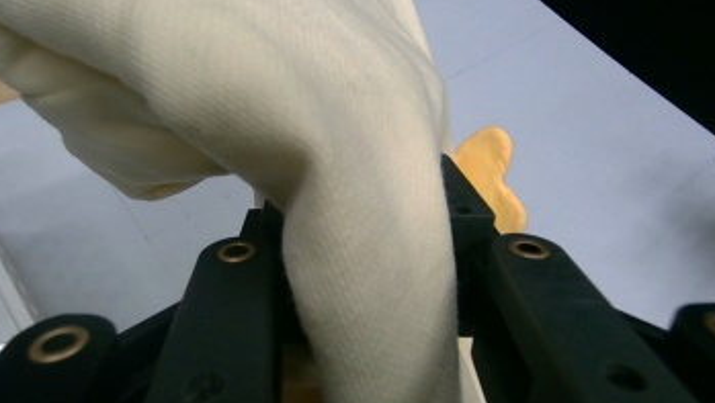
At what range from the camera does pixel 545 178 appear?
1.310 ft

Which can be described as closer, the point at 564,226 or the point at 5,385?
the point at 5,385

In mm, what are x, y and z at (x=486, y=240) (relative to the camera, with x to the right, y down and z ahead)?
(26, 8, 91)

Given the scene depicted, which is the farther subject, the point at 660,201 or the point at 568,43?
the point at 568,43

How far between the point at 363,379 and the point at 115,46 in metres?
0.07

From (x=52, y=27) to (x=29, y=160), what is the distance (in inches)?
10.85

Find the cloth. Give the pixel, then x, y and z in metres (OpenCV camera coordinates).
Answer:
(312, 152), at (-0.008, -0.008, 0.075)

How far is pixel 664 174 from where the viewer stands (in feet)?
1.44

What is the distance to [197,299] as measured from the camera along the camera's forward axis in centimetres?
6.7

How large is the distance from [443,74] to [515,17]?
15.4cm

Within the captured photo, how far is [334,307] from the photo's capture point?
73 millimetres

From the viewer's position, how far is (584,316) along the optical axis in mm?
64

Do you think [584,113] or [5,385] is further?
[584,113]

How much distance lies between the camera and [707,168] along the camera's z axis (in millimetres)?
459

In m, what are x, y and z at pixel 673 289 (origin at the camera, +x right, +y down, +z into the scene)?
(0.254, 0.071, 0.367)

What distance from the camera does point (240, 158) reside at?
0.07 metres

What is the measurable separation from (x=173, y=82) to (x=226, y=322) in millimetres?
41

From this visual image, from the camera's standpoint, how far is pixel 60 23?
7.4 cm
